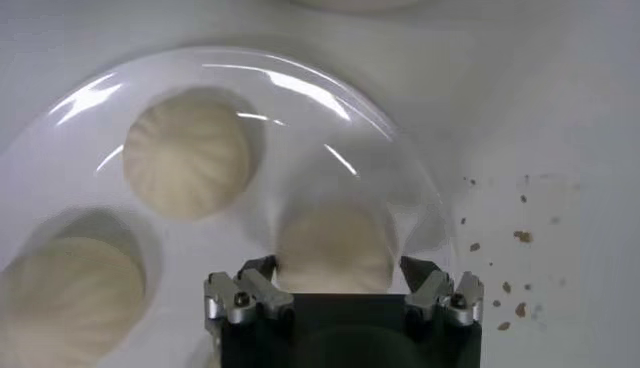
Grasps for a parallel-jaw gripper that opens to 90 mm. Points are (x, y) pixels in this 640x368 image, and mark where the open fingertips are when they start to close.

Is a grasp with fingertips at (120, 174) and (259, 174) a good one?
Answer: Yes

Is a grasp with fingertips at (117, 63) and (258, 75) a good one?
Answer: No

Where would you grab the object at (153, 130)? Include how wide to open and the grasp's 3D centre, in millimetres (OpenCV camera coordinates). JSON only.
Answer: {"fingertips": [[190, 226], [193, 90]], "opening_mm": 90, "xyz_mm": [-88, -19, 220]}

